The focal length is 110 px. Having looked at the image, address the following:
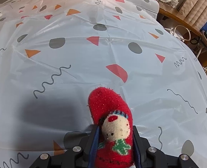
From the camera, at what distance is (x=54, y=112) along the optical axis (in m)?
0.12

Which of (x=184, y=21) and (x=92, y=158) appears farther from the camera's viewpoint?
(x=184, y=21)

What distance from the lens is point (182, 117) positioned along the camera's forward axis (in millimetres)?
147

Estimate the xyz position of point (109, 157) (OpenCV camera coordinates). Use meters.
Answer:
(0.004, 0.060, 0.076)

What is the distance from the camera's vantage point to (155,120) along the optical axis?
137mm

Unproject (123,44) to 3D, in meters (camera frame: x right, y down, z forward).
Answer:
(0.040, -0.081, 0.212)

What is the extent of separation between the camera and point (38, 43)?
6.97 inches

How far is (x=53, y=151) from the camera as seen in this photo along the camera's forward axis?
3.79 inches

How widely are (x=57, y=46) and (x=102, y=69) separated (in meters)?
0.10

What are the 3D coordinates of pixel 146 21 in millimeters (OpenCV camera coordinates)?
(146, -231, 326)

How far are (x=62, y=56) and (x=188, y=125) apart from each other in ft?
0.81

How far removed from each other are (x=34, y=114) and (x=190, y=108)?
0.26m

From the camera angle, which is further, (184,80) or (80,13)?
(80,13)

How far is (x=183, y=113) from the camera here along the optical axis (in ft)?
0.50

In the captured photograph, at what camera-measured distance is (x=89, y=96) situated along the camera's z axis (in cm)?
13.0

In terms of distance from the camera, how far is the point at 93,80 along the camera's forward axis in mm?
155

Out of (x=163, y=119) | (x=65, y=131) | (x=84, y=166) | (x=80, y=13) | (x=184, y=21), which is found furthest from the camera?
(x=184, y=21)

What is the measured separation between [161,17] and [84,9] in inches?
28.99

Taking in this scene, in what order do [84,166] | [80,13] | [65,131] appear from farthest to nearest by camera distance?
[80,13]
[65,131]
[84,166]

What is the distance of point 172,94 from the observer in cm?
17.0

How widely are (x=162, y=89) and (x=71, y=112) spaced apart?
0.495 ft

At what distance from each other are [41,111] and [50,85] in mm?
38

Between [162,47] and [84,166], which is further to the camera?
[162,47]
